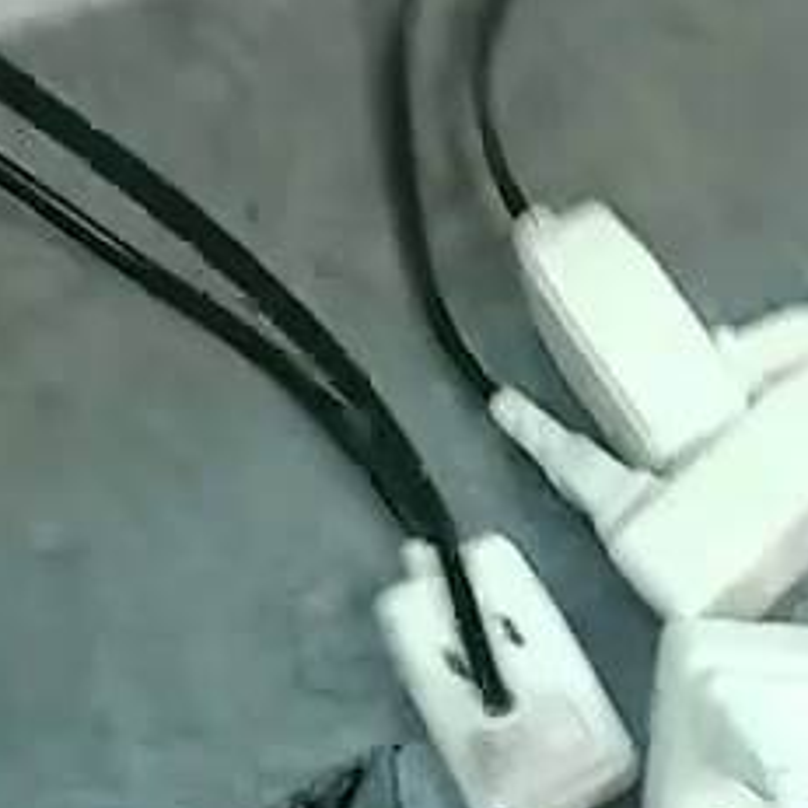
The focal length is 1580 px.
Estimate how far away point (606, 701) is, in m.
0.27
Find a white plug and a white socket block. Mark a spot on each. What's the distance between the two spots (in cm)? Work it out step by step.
White plug: pixel (533, 767), depth ≈ 26.7 cm
White socket block: pixel (634, 351), depth ≈ 27.2 cm
Difference across the image ≈ 7.3 cm
Depth difference = 27.2 − 26.7 = 0.5 cm
Total distance = √(difference across the image² + depth difference²) = √(7.3² + 0.5²) = 7.3 cm
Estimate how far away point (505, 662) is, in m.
0.27
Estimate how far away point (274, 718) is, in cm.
29.6
